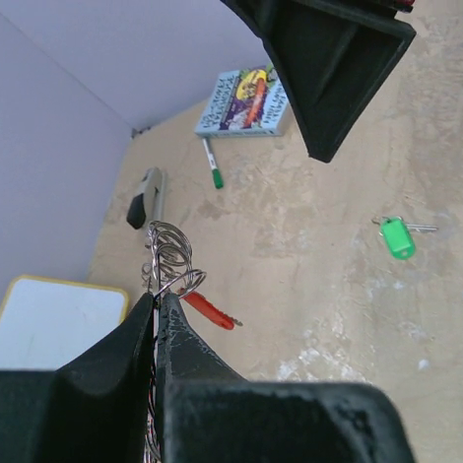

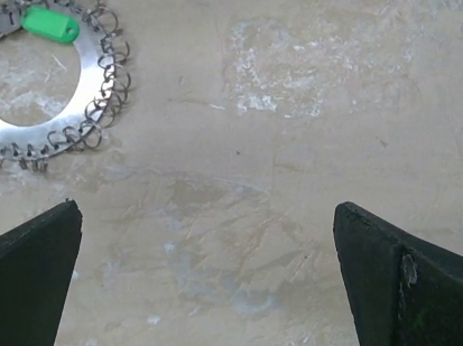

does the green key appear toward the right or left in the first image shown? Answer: Right.
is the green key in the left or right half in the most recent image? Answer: Left.
